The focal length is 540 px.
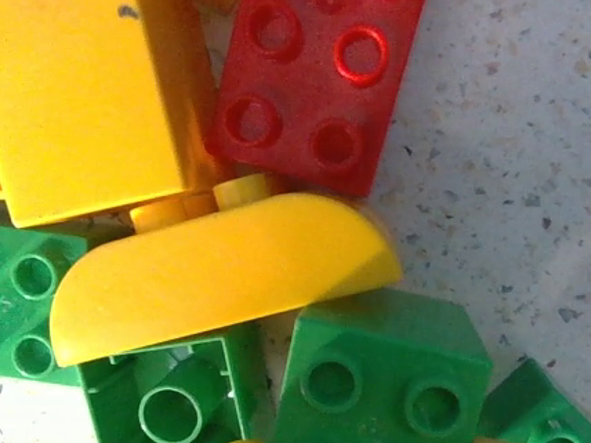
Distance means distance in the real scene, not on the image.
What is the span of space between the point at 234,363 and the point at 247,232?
3.0 cm

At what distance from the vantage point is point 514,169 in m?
0.112

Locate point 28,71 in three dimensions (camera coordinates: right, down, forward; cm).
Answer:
(-4.3, -2.4, 9.4)

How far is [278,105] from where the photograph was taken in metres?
0.099

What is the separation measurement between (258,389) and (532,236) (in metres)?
0.068

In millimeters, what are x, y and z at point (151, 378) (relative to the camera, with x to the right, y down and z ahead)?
(-31, 34, 118)

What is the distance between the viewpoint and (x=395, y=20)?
0.309 ft

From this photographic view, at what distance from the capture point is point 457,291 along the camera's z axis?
0.116m

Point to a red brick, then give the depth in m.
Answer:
(326,48), 0.096 m

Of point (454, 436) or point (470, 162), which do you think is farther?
point (470, 162)

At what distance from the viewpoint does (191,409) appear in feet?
0.365

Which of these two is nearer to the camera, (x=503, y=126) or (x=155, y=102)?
(x=155, y=102)

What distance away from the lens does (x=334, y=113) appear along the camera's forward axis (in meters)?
0.098

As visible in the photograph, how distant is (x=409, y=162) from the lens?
0.380 feet

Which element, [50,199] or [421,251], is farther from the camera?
[421,251]

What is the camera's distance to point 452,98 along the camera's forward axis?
113mm

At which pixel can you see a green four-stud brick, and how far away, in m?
(374,407), 0.082 m

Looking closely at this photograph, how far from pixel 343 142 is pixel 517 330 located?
5.8cm

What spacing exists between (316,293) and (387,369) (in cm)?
1.7
